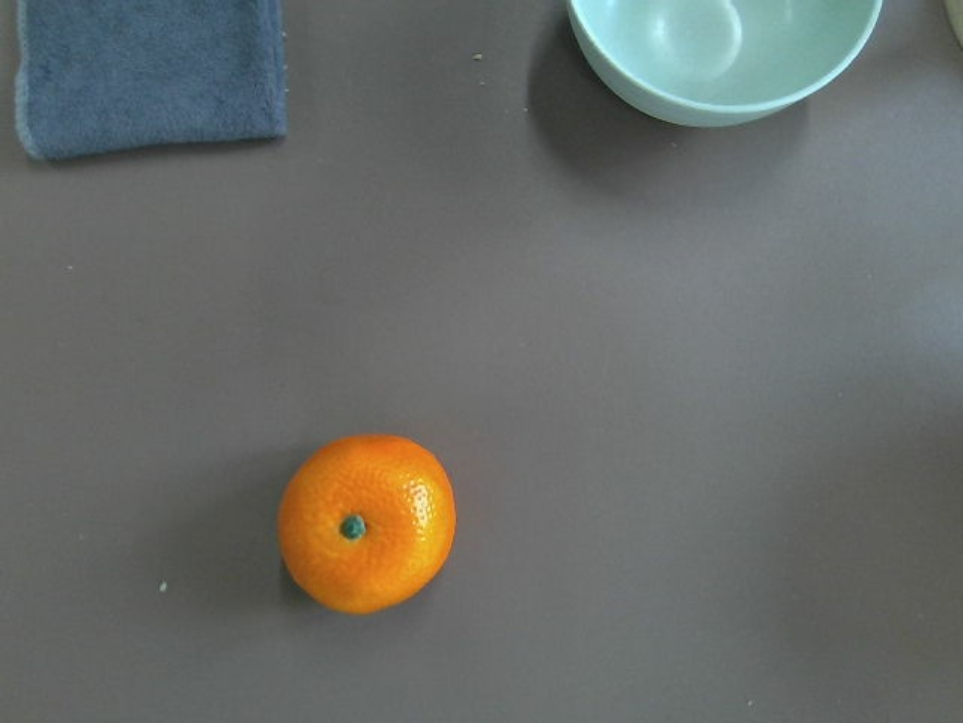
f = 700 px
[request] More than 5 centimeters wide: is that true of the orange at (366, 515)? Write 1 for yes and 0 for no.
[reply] 1
